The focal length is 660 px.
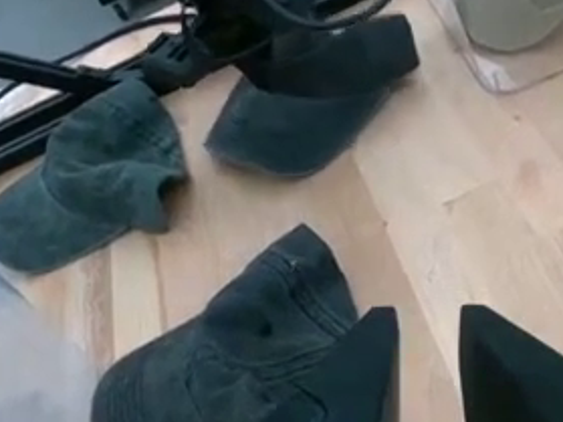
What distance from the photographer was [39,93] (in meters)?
0.815

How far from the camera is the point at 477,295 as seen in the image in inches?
17.06

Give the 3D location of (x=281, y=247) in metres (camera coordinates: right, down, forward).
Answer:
(0.001, 0.026, 0.472)

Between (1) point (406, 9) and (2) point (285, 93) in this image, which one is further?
(1) point (406, 9)

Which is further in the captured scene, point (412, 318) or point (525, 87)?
point (525, 87)

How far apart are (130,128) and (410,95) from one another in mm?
280

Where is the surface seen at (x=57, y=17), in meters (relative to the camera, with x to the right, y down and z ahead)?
(-0.973, -0.853, 3.012)

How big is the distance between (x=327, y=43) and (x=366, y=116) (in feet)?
0.235

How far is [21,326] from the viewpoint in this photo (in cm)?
48.5

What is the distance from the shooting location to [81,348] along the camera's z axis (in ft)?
1.812

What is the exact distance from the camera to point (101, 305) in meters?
0.574

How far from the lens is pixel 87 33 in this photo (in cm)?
279.1

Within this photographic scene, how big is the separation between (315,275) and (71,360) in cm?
22.0

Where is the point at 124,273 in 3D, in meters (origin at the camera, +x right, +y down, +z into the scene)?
(-0.135, 0.055, 0.588)

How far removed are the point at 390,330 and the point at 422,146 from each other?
1.529 feet

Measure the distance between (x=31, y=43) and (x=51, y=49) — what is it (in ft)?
0.599

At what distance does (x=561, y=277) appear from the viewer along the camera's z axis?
414 mm

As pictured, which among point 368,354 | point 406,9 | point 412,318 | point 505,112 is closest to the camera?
point 368,354

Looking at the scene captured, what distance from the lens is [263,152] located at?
58.7 cm

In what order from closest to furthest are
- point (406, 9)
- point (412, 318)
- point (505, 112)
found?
point (412, 318) < point (505, 112) < point (406, 9)

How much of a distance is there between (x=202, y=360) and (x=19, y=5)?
3274mm

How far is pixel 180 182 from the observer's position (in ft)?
2.091

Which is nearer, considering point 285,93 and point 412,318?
point 412,318
